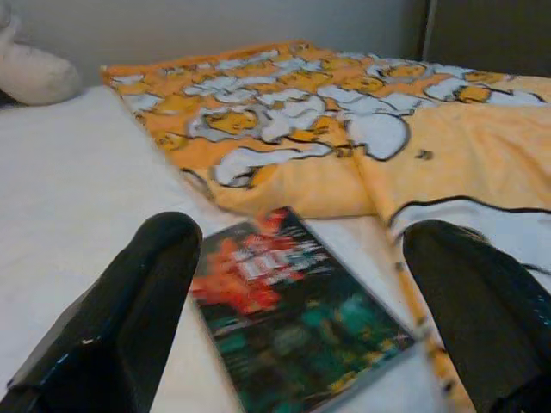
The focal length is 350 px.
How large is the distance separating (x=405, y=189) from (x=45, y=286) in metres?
0.385

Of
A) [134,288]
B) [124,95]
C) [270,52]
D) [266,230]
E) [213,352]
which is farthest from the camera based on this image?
[270,52]

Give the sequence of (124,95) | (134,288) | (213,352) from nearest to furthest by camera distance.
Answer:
1. (134,288)
2. (213,352)
3. (124,95)

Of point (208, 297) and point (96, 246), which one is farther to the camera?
point (96, 246)

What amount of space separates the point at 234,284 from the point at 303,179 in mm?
158

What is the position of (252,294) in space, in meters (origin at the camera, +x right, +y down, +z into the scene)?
(-0.024, 0.077, 0.311)

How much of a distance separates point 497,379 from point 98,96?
108.0 centimetres

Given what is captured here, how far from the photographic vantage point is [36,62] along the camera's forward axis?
0.891 metres

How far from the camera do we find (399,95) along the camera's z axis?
0.738 meters

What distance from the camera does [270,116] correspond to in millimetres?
679

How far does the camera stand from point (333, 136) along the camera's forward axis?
0.506m

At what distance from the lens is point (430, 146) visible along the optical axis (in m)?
0.422

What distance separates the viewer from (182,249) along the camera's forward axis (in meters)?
0.091

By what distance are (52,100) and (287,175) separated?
2.693ft

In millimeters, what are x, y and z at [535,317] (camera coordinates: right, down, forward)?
(44, 19, 60)

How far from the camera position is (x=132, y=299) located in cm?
6.4

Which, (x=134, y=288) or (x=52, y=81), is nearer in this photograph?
(x=134, y=288)

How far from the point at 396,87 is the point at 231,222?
1.870 ft

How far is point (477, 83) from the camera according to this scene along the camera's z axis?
0.759 m

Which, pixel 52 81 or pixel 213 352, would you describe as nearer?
pixel 213 352

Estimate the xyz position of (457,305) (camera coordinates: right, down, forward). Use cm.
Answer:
(4.1, 2.3, 8.0)

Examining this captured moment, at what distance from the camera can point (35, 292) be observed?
347 millimetres

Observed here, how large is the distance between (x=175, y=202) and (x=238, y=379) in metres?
0.273
